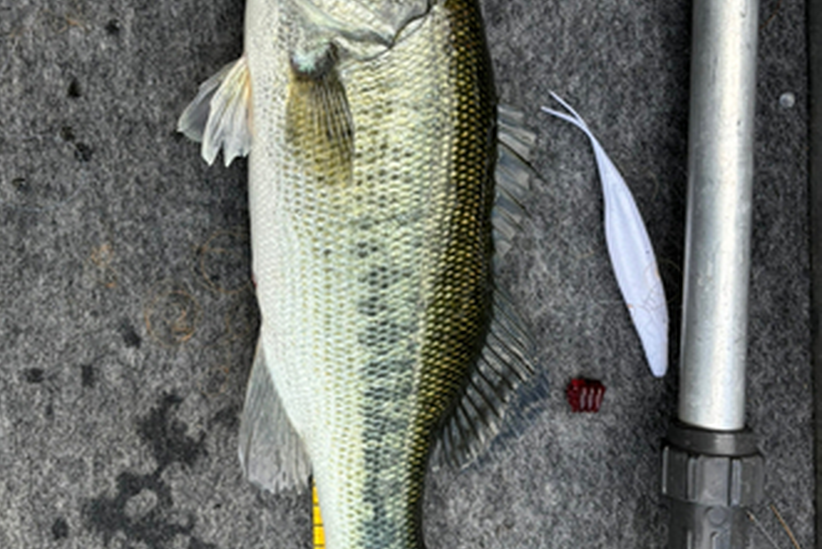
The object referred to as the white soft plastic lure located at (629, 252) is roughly 14 cm long.
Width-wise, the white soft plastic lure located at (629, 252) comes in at 2 cm.
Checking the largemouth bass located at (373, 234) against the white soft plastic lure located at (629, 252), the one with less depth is the largemouth bass.
